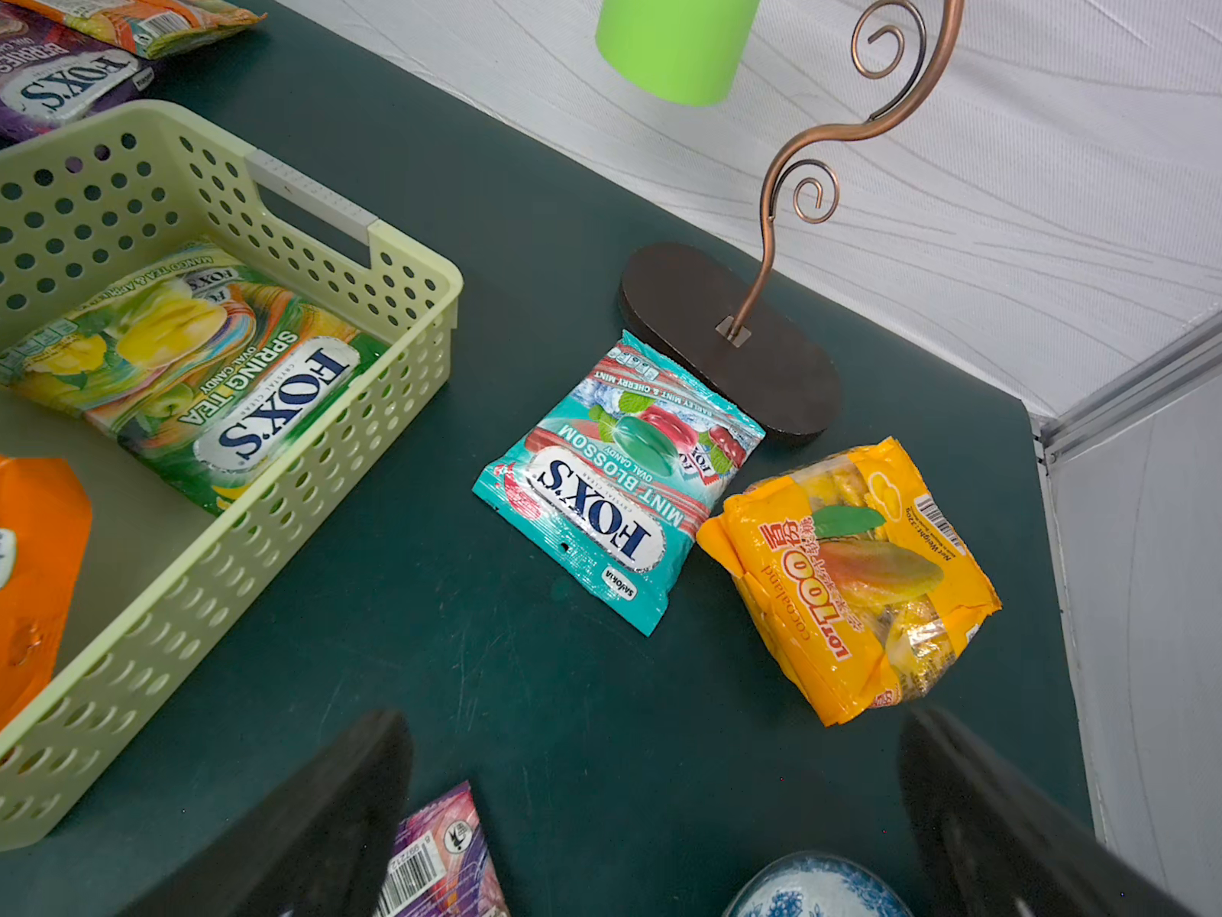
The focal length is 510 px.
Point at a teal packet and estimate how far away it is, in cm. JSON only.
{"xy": [612, 482], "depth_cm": 34.2}
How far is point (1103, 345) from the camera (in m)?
0.514
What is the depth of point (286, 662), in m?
0.257
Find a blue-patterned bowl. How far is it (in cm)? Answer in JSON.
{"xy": [810, 883], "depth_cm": 24.4}
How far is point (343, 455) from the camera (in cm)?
26.7
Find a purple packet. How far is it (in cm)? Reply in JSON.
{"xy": [439, 873], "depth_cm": 22.5}
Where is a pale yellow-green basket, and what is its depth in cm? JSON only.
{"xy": [174, 170], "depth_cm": 30.5}
